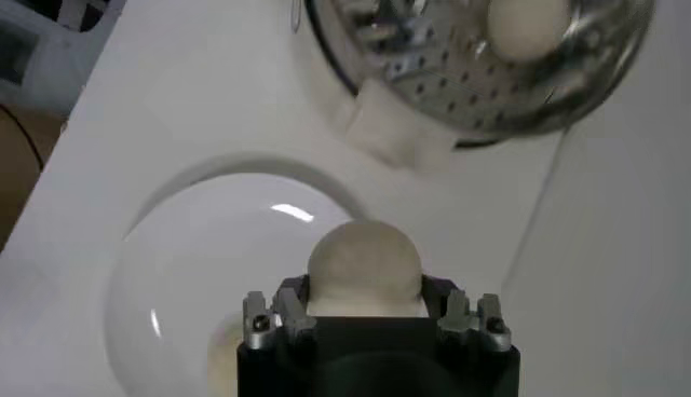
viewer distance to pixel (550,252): 49.2 cm.
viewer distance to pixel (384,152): 26.9 cm.
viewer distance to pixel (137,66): 39.3 cm.
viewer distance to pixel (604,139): 49.6 cm.
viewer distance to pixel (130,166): 39.6 cm.
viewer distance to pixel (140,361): 39.1 cm.
